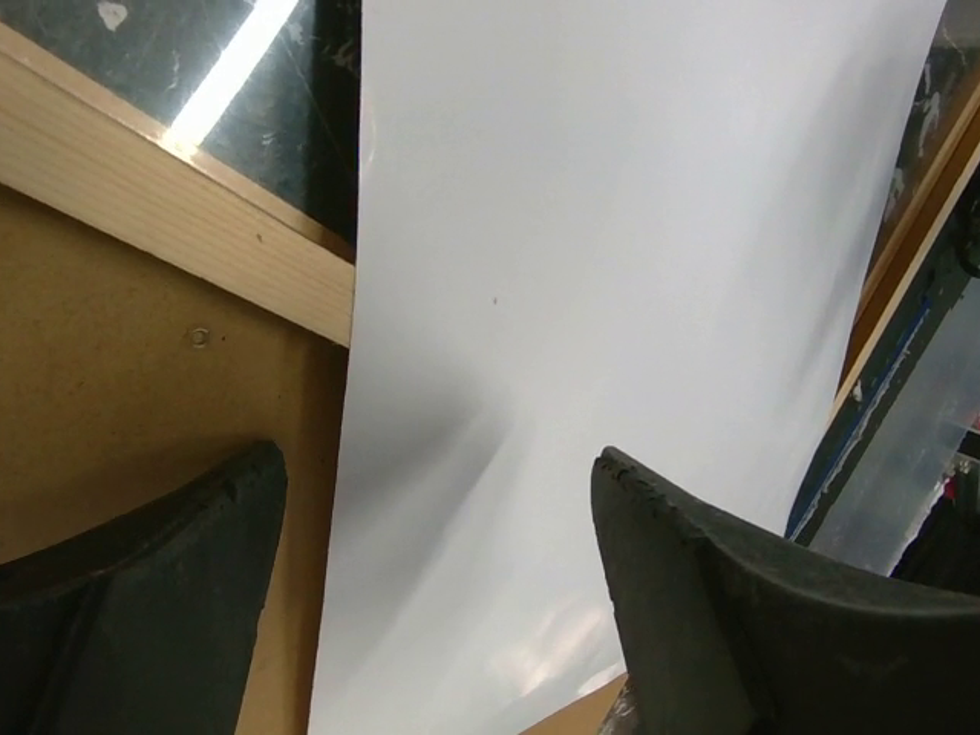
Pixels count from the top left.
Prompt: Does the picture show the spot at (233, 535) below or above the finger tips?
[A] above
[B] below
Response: B

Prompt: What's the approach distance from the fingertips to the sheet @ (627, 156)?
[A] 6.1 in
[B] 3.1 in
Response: B

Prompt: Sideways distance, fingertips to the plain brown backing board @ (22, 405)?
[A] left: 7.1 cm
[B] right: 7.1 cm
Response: A

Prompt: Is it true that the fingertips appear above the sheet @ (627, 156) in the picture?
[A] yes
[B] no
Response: B

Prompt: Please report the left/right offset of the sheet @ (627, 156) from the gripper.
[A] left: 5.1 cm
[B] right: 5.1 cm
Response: B

